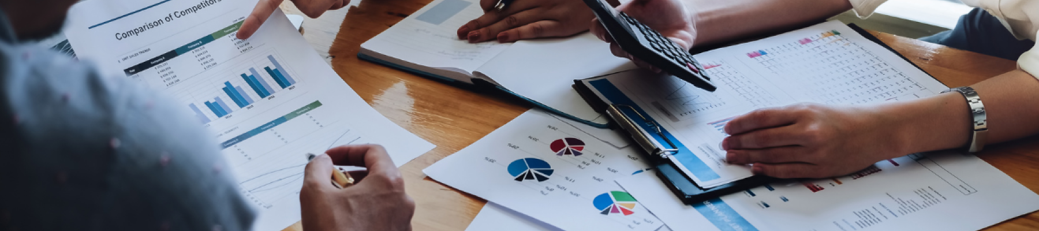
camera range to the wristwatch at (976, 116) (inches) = 27.3
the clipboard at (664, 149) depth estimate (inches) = 26.4
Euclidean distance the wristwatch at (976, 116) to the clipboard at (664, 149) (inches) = 11.6
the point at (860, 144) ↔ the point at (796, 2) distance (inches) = 11.2
